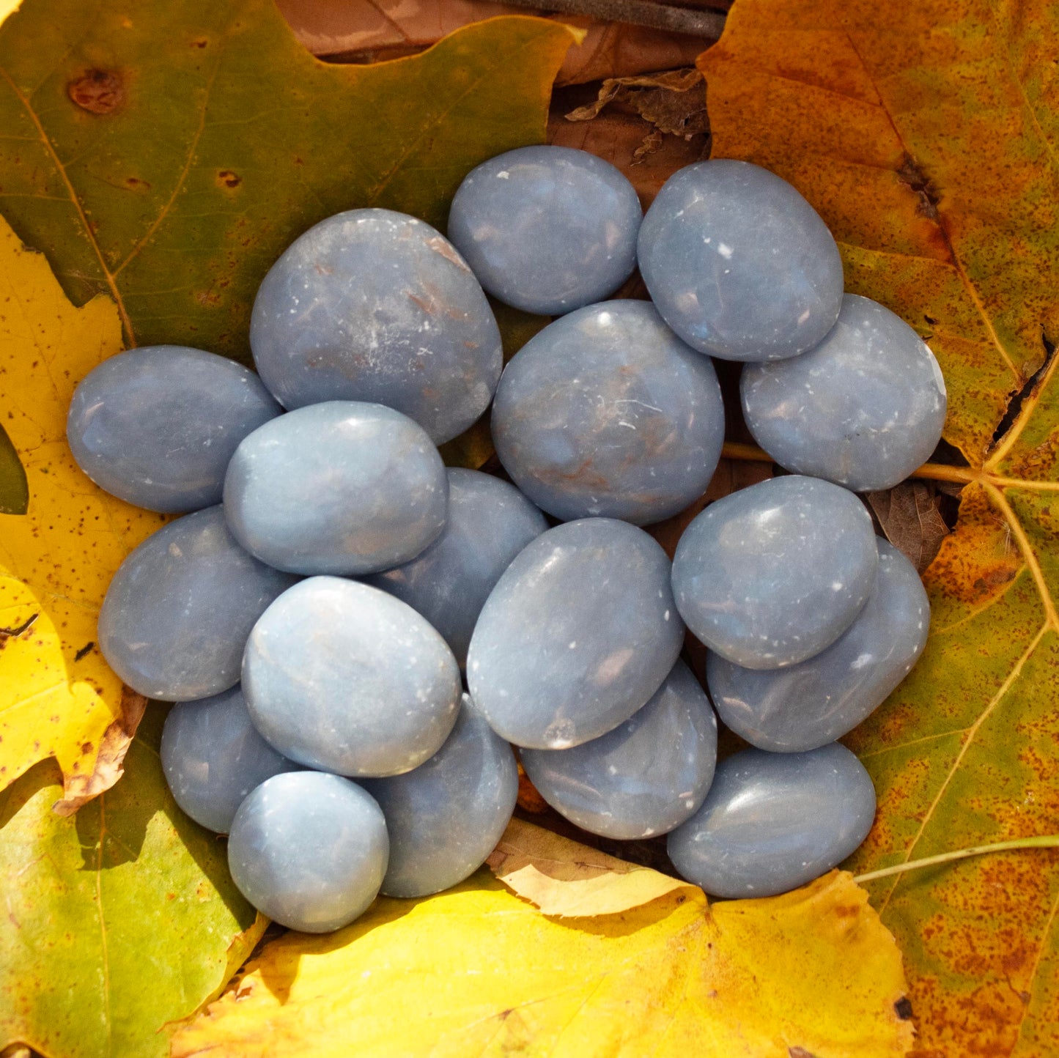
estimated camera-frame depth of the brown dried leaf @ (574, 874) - 0.248 m
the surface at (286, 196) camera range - 0.241 m
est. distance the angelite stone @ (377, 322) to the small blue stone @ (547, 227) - 0.031 m
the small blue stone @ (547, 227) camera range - 0.240 m
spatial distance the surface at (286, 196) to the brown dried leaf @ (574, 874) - 0.119 m
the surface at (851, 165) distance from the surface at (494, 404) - 0.069 m
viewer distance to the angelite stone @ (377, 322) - 0.234 m
